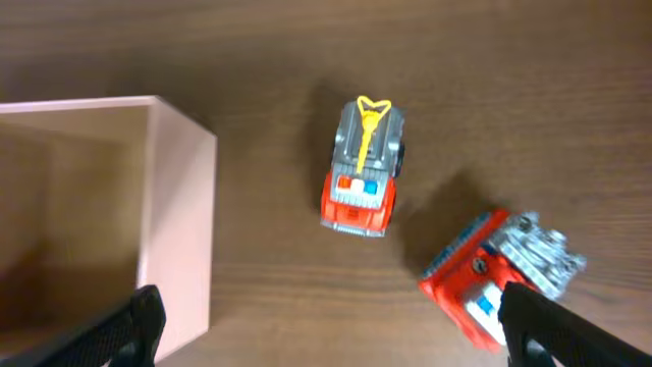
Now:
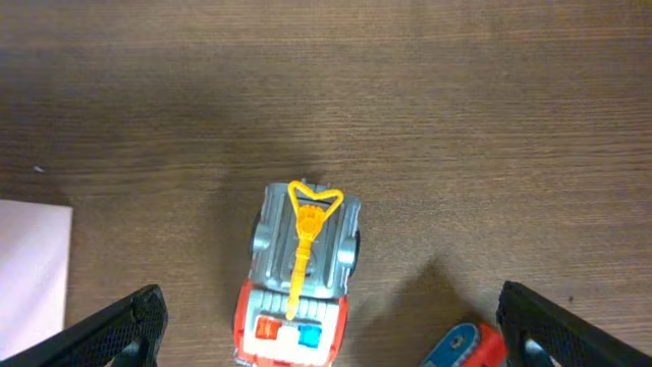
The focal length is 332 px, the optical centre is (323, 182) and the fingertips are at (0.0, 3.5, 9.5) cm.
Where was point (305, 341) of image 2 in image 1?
[367, 189]
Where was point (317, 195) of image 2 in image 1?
[375, 103]
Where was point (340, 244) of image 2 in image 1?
[389, 137]
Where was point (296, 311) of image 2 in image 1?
[362, 174]
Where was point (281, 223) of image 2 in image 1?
[353, 124]
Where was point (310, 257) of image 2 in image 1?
[371, 140]
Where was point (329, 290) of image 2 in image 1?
[382, 163]
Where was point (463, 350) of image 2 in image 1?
[480, 225]
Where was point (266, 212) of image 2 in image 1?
[342, 121]
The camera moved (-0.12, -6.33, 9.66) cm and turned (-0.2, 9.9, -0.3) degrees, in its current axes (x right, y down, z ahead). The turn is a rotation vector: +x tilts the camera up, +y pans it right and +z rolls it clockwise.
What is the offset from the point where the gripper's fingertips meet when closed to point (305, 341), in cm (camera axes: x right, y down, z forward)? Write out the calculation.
Same point in image 1: (367, 189)
Lens distortion: small
With the camera's turn undone = (367, 189) rotated by (0.2, -9.9, 0.3) degrees = (309, 188)
Parallax in y = 188 − 341 = -153 px
Pixels from centre = 188 − 182 = 6 px
Depth = (focal length × move down − pixels from centre × move ahead) ÷ parallax = (332 × (-6.33) − 6 × 9.66) ÷ (-153) = (-2101.56 − 57.96) ÷ (-153) = -2159.52 ÷ (-153) = 14.1 cm
Right of the camera = (x − centre x) × depth ÷ focal length = (305 − 323) × 14.1 ÷ 332 = -0.8 cm
Down from the camera = (y − centre y) × depth ÷ focal length = (341 − 182) × 14.1 ÷ 332 = 6.8 cm
From the fingertips = (right, down, depth) − fingertips = (-0.8, 6.8, 14.1) − (0.0, 3.5, 9.5) = (-0.8, 3.3, 4.6) cm
Between the fingers? no
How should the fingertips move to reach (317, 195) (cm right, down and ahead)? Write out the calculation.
Same point in image 1: (375, 103)
Lens distortion: small
With the camera's turn undone = (375, 103) rotated by (0.2, -9.9, 0.3) degrees = (318, 103)
Parallax in y = 103 − 195 = -92 px
Pixels from centre = 103 − 182 = -79 px
Depth = (focal length × move down − pixels from centre × move ahead) ÷ parallax = (332 × (-6.33) − (-79) × 9.66) ÷ (-92) = (-2101.56 − (-763.14)) ÷ (-92) = -1338.42 ÷ (-92) = 14.5 cm
Right of the camera = (x − centre x) × depth ÷ focal length = (317 − 323) × 14.5 ÷ 332 = -0.3 cm
Down from the camera = (y − centre y) × depth ÷ focal length = (195 − 182) × 14.5 ÷ 332 = 0.6 cm
From the fingertips = (right, down, depth) − fingertips = (-0.3, 0.6, 14.5) − (0.0, 3.5, 9.5) = (-0.3, -2.9, 5.0) cm
Between the fingers? no
